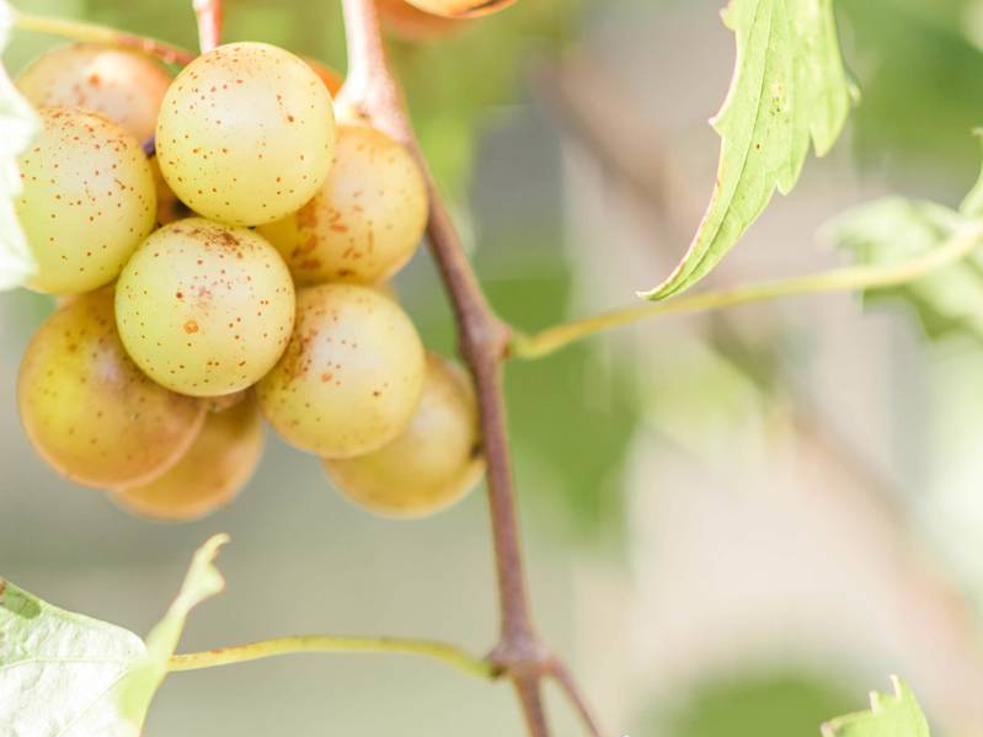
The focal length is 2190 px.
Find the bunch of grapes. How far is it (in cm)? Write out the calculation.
Pixel: (226, 287)
Edges: (64, 47), (393, 516)
Apparent size = √((393 - 64)² + (516 - 47)²) = 573 px
True size ≈ 7.9 cm
Distance from the camera = focal length · true size / apparent size = 2190 · 7.9 / 573 = 30.2 cm
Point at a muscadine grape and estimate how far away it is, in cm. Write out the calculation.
Pixel: (99, 401)
Edges: (42, 325), (155, 475)
Apparent size = √((155 - 42)² + (475 - 325)²) = 188 px
True size ≈ 2.6 cm
Distance from the camera = focal length · true size / apparent size = 2190 · 2.6 / 188 = 30.3 cm
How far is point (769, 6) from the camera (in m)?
0.281
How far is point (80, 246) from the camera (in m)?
0.289
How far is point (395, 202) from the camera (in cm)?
30.7
